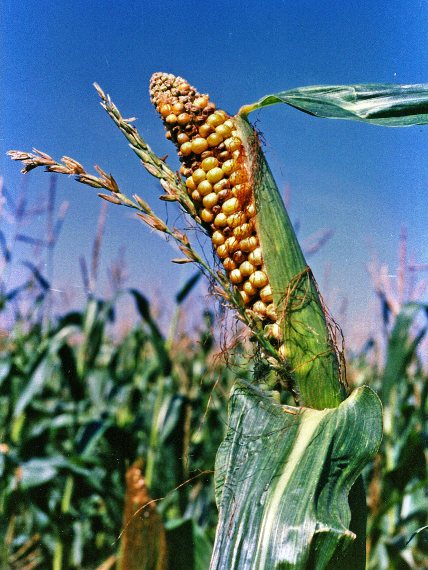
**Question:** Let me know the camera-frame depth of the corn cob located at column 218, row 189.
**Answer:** approximately 30.4 centimeters

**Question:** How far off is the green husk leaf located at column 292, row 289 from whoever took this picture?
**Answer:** approximately 29.0 centimeters

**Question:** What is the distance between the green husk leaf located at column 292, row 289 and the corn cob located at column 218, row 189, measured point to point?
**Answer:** approximately 6.8 centimeters

